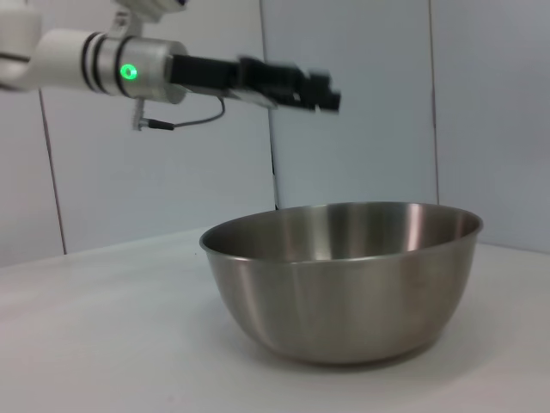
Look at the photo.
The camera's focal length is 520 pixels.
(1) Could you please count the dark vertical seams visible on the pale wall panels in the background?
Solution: There are three dark vertical seams visible on the wall panels.
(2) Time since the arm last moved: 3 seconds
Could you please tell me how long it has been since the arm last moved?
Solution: It has been 3 seconds since the arm last moved.
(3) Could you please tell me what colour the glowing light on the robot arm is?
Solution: The glowing light on the robot arm is green.
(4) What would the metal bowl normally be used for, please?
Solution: It is normally used for mixing or holding food ingredients.
(5) Depth-wise, which is further back, the bowl at <344, 279> or pixel <351, 67>? Use a full sentence.
Solution: Comparing how far the bowl at <344, 279> and pixel <351, 67> are from the camera, the farther is pixel <351, 67>.
